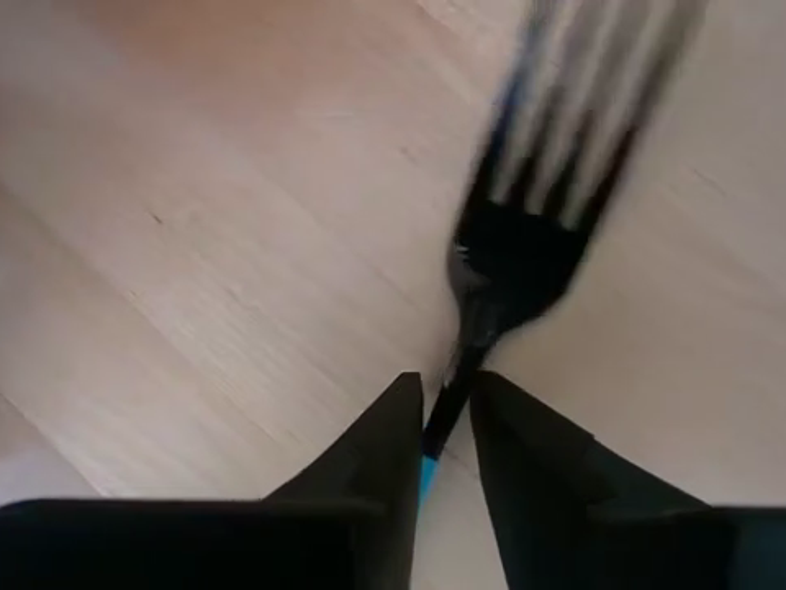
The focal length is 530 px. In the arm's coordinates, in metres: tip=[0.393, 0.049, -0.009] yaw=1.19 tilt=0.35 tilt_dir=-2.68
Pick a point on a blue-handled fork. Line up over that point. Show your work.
Blue-handled fork: at (524, 246)
Going straight down, the gripper lands at: (445, 392)
Gap right in the image ~ 0.015 m
Gap up in the image ~ 0.031 m
Image right, in the arm's axes = (cos(yaw), sin(yaw)) = (cos(1.19), sin(1.19)) = (0.372, 0.928)
Image up, in the arm's axes = (-sin(yaw), cos(yaw)) = (-0.928, 0.372)
Move = gap right * image right + gap up * image up = 0.015 * (0.372, 0.928) + 0.031 * (-0.928, 0.372) = (-0.023, 0.025) m
New position = tip + move = (0.393, 0.049) + (-0.023, 0.025) = (0.370, 0.074) m
Length of the move = sqrt((-0.023)**2 + 0.025**2) = 0.034 m
Lined up already (within 0.02 m)? 0.034 >= 0.02, so no
